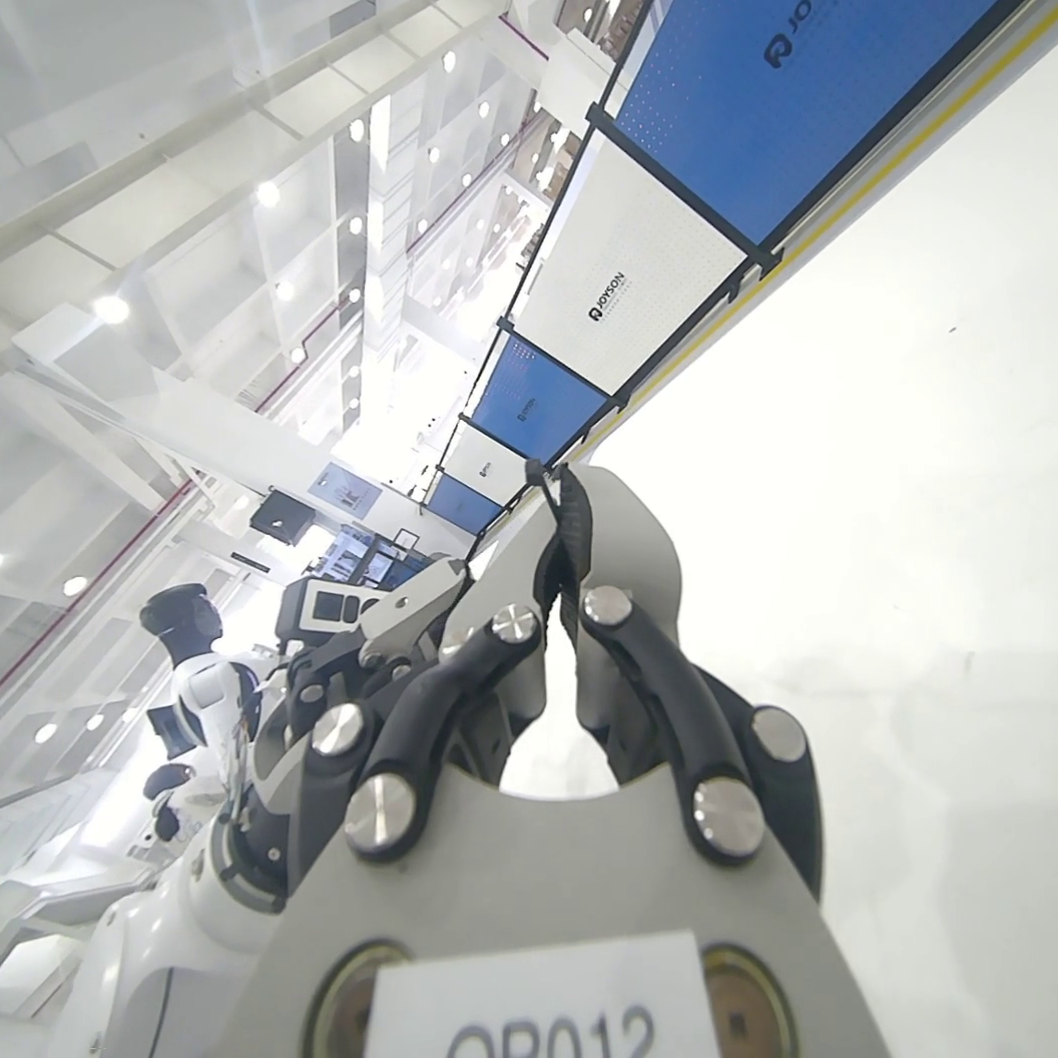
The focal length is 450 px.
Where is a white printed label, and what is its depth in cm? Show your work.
Location: (631, 997)
Edges: (374, 994), (705, 994)
Span in pixels = 705 − 374 = 331 px
Actual span ≈ 3.3 cm
Distance = focal length × actual span ÷ span in pixels = 450 × 3.3 ÷ 331 = 4.5 cm
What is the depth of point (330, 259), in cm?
441.1
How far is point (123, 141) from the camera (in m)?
2.669
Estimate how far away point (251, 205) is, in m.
3.401
